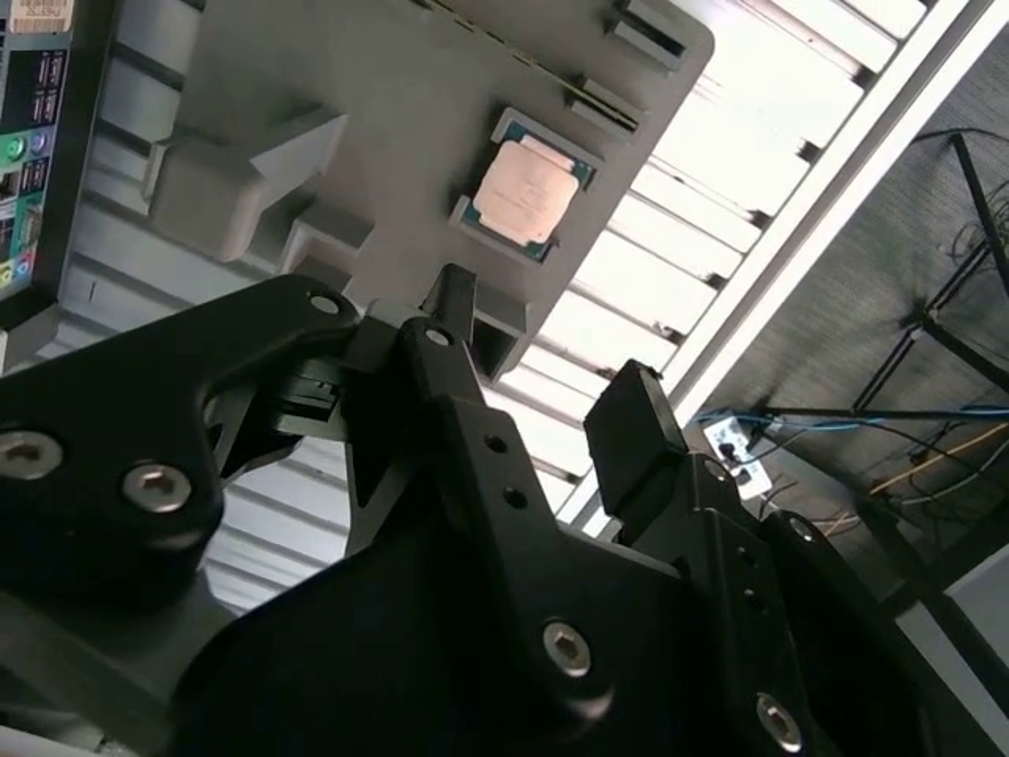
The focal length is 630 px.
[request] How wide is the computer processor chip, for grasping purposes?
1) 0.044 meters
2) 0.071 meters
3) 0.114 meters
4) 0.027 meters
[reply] 1
